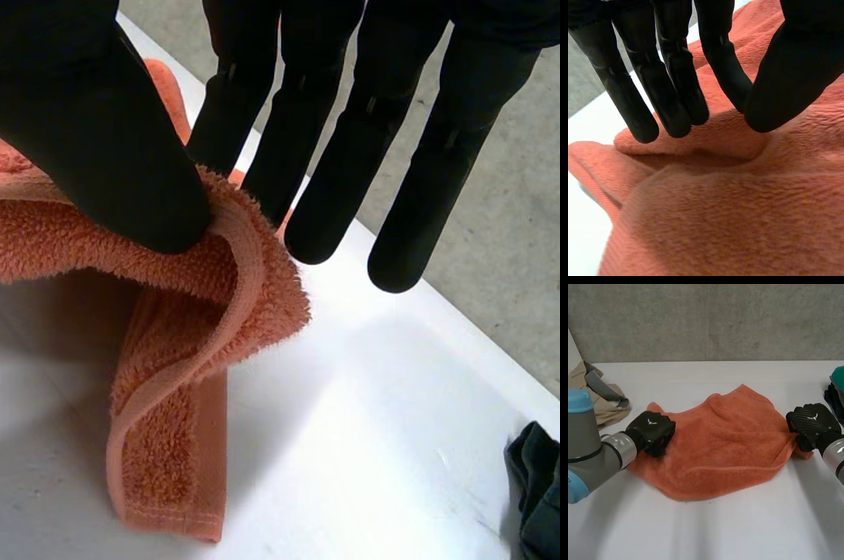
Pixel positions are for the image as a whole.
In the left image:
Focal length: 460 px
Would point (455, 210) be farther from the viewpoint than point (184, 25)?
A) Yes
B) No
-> B) No
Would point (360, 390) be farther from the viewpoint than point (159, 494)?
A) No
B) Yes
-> B) Yes
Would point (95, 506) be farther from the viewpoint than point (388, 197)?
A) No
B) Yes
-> A) No
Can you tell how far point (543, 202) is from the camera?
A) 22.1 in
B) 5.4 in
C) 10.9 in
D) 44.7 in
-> A) 22.1 in
